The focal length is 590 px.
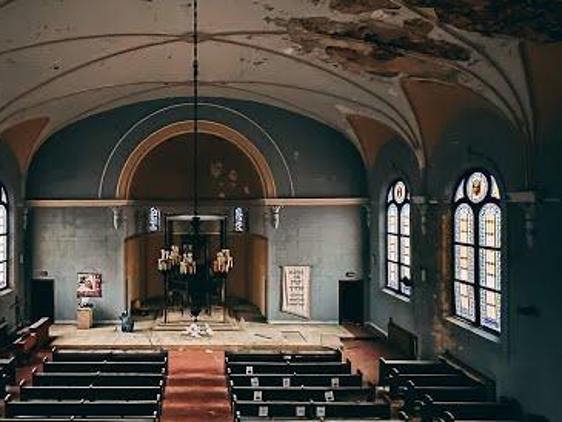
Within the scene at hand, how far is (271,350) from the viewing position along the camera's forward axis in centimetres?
1788

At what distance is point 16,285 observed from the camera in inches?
721

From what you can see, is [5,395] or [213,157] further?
[213,157]

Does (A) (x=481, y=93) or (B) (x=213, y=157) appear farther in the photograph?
(B) (x=213, y=157)

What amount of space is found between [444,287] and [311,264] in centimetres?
622

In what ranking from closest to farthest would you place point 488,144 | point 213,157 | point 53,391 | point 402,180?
point 53,391 → point 488,144 → point 402,180 → point 213,157

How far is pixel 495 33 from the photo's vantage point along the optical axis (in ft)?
30.4

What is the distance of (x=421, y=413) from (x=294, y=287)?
9.41m

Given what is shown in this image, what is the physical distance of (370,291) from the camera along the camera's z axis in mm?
20930

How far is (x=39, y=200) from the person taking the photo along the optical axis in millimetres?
19305

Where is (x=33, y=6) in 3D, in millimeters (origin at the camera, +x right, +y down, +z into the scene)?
(-3893, -3215, 8810)

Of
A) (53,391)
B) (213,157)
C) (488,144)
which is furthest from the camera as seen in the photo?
(213,157)

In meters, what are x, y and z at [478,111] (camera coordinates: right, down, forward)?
(4.13, -2.13, 13.22)

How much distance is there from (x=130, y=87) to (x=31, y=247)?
274 inches

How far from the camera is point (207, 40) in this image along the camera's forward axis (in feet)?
40.9

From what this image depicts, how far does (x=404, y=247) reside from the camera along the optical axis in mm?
18685

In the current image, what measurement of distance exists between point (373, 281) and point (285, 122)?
606 cm

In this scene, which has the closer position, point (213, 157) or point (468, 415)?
point (468, 415)

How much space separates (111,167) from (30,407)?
10919mm

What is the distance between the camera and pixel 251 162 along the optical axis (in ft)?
73.4

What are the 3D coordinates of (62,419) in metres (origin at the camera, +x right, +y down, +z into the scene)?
(-3.46, 3.31, 9.22)

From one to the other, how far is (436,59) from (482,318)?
612 centimetres

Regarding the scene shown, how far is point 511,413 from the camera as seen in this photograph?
11.7 m
